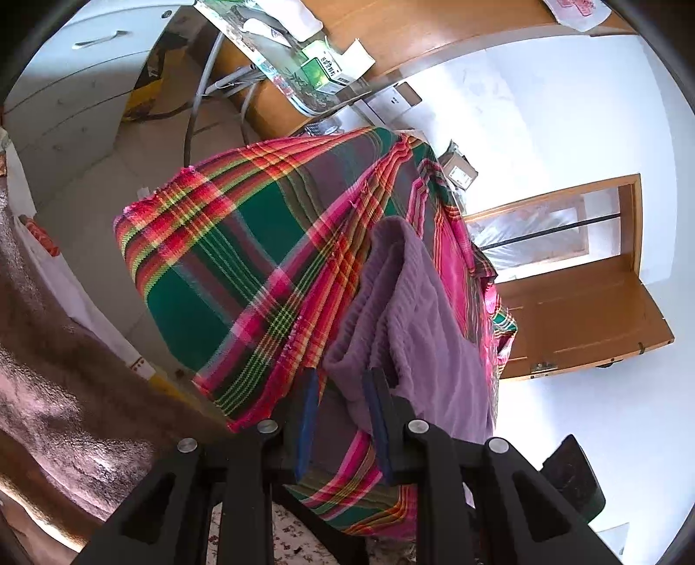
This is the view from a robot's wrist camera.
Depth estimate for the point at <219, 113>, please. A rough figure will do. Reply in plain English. Depth: 741 millimetres.
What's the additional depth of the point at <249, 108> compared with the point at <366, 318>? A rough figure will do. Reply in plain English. By about 678 millimetres.
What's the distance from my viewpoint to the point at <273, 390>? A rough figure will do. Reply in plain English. The depth is 116 millimetres.
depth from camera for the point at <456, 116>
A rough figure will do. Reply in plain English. Maybe 1132 millimetres.
